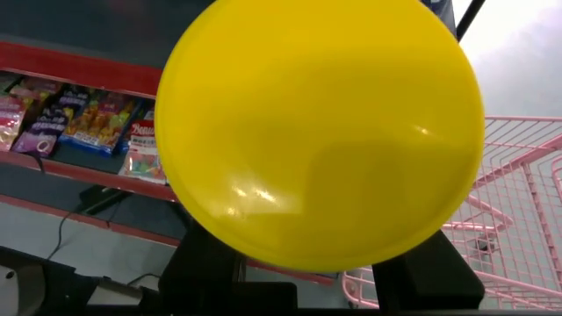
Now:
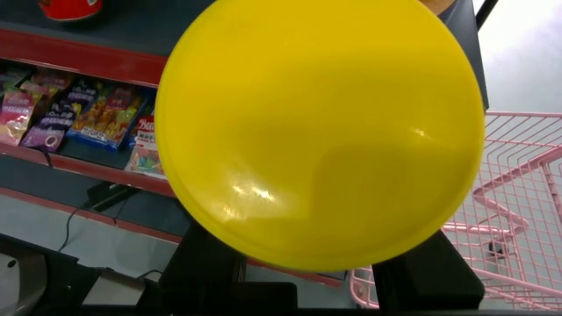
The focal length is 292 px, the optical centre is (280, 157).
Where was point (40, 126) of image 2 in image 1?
[32, 131]
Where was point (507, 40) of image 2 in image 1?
[493, 42]
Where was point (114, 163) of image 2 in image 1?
[108, 168]
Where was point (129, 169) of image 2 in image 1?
[123, 174]
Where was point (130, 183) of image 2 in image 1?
[122, 187]
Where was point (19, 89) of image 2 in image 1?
[9, 93]
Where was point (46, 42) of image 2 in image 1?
[41, 53]
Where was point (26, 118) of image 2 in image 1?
[17, 123]
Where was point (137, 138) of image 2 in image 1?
[130, 142]
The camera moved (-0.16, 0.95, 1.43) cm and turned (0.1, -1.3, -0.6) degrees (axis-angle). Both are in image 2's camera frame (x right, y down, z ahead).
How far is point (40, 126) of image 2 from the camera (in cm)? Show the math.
In image 1: (32, 131)
Lens distortion: small
With the camera's turn undone = (32, 131) rotated by (-0.1, 1.3, 0.6) degrees = (44, 129)
Shift in x = 44 - 40 = 4 px, too small to triangulate
Depth by eye ≈ 81.4 cm
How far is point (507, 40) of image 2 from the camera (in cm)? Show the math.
In image 1: (493, 42)
Lens distortion: small
With the camera's turn undone = (493, 42) rotated by (-0.1, 1.3, 0.6) degrees = (504, 43)
Shift in x = 504 - 507 = -3 px, too small to triangulate
Depth by eye ≈ 177.5 cm
